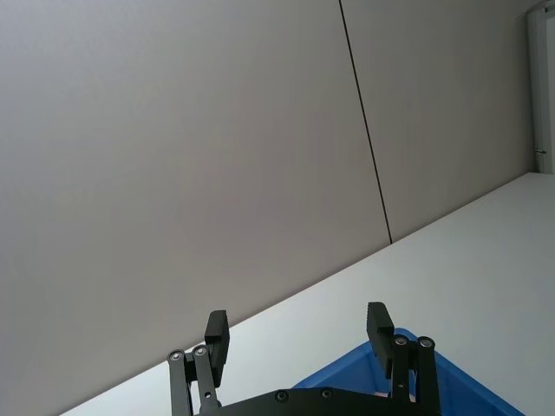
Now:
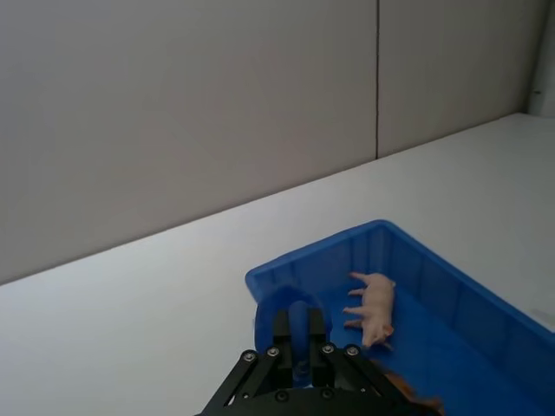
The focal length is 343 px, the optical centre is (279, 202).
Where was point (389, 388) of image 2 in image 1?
on the gripper
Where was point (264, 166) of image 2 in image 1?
[277, 270]
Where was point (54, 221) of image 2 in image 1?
[74, 358]
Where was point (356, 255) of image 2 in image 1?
[377, 372]
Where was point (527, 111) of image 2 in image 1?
[538, 170]
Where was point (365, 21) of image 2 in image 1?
[353, 121]
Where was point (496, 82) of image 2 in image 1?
[497, 149]
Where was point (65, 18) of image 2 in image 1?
[80, 173]
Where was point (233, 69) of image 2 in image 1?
[234, 187]
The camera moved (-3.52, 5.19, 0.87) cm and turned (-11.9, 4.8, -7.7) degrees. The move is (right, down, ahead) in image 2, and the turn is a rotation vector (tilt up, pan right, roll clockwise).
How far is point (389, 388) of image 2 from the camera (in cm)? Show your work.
In image 1: it moves with the camera, so can't triangulate
Estimated depth ≈ 12.7 cm
